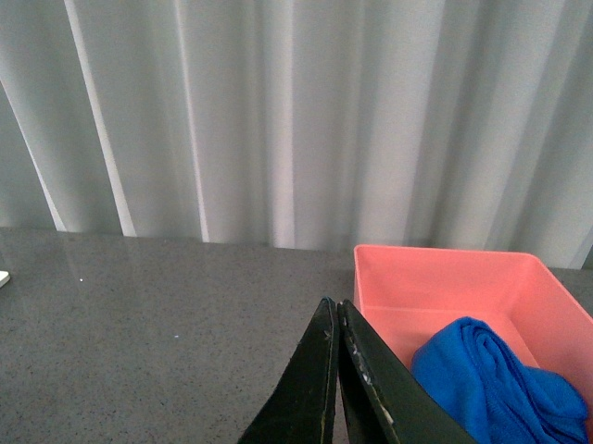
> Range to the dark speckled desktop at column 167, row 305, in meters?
0.542 meters, roughly.
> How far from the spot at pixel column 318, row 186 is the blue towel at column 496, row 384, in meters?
Somewhere around 0.399 meters.
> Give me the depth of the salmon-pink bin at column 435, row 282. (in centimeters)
51.6 centimeters or so.
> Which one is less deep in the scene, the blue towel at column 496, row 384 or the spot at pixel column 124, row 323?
I'd say the blue towel at column 496, row 384.
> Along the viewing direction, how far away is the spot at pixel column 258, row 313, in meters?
Close to 0.528 meters.
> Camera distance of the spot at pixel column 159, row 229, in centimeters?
72.8 centimeters.
